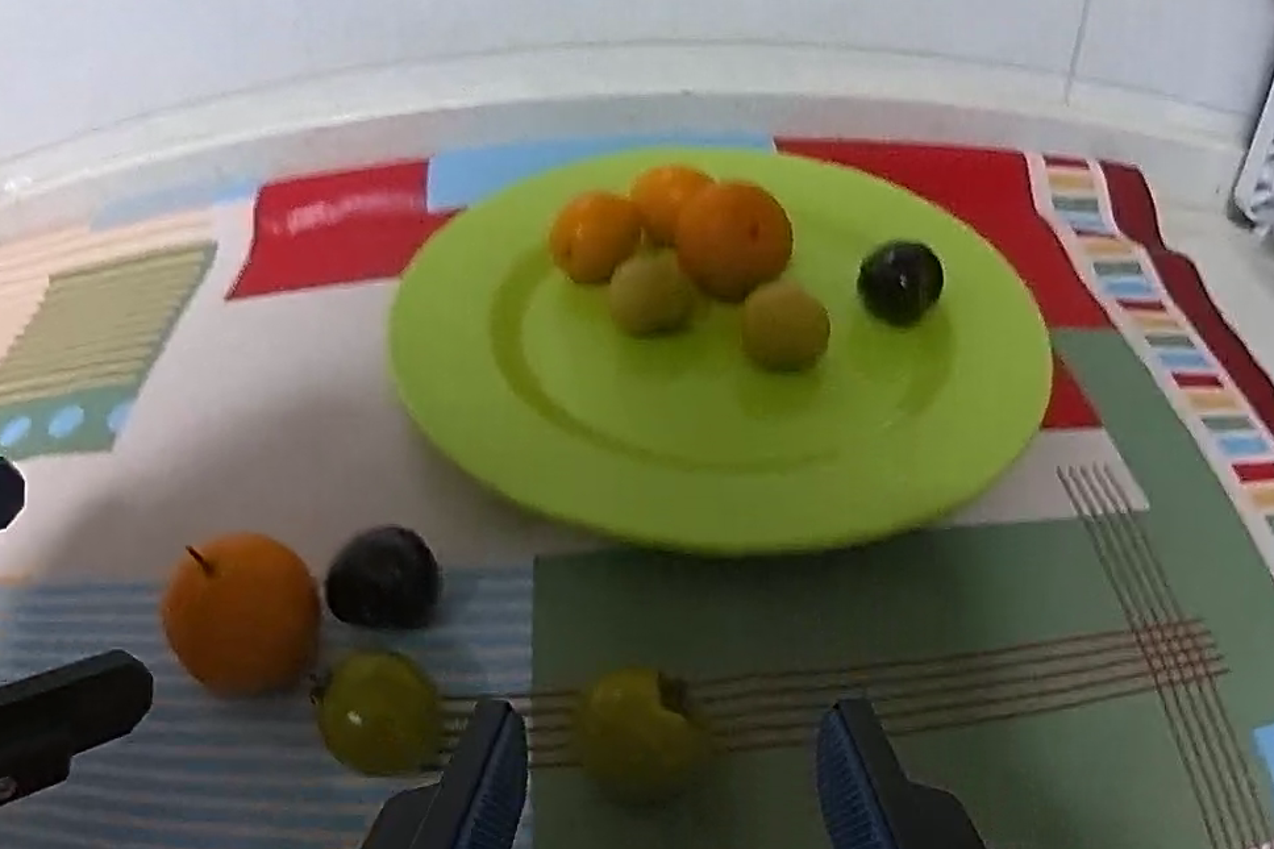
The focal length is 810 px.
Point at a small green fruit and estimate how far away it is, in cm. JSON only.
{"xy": [644, 731], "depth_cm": 15.5}
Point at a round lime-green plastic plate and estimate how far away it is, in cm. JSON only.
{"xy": [977, 415], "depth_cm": 22.6}
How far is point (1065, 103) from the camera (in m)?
0.342
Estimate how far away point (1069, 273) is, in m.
0.313
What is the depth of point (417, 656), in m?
0.190
